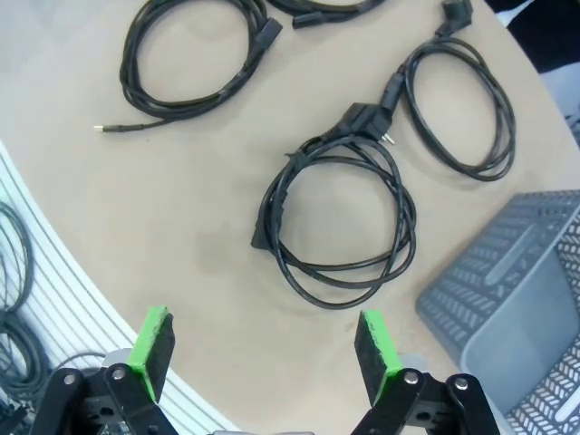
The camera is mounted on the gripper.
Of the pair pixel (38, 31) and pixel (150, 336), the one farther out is pixel (38, 31).
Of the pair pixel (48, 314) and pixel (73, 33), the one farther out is pixel (48, 314).
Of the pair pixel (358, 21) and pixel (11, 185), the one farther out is pixel (11, 185).
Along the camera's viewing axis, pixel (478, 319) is 226mm out.
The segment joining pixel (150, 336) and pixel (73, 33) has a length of 410mm.
